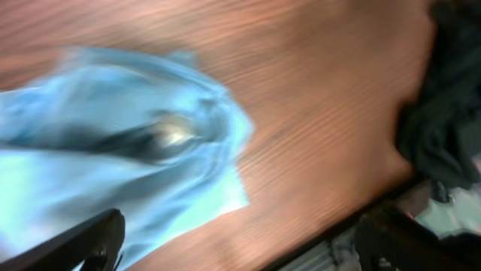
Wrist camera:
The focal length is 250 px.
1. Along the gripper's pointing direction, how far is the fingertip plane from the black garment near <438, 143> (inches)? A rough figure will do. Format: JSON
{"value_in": 11}
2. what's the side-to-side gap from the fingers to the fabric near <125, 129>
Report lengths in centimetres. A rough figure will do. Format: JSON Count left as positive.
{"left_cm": 11}
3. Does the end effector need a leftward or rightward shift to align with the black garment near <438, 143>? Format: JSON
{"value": "right"}
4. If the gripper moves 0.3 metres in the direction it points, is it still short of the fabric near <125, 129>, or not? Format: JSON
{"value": false}
